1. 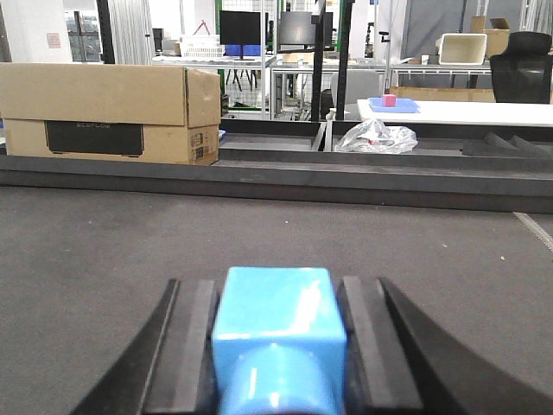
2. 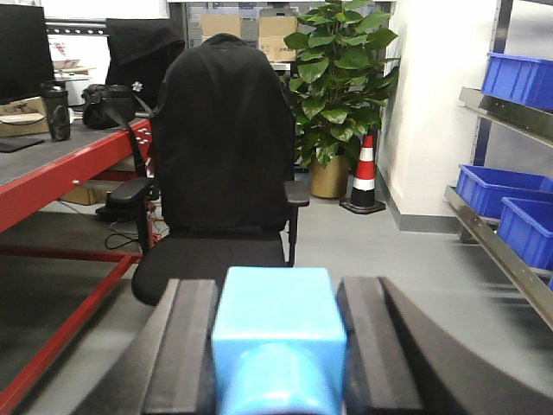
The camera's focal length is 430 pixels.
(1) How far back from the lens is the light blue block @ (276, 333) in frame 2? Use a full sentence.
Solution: Relative to the camera, the light blue block @ (276, 333) in frame 2 sits at a depth of 8.6cm.
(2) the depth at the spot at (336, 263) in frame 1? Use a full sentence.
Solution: The distance between the camera and the spot at (336, 263) in frame 1 comes out to 74.6cm.
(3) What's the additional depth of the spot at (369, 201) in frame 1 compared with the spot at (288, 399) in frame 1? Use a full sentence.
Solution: The offset in depth of the spot at (369, 201) in frame 1 relative to the spot at (288, 399) in frame 1 is 92.7cm.
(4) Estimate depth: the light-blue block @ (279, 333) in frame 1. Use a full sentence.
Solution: The distance between the lens and the light-blue block @ (279, 333) in frame 1 is 9.1cm.
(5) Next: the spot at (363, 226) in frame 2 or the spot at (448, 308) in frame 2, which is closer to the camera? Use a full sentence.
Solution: Comparing how far the spot at (363, 226) in frame 2 and the spot at (448, 308) in frame 2 are from the camera, the nearer is the spot at (448, 308) in frame 2.
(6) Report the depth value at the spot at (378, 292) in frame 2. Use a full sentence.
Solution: Measured from the camera, the spot at (378, 292) in frame 2 is 9.9cm away.
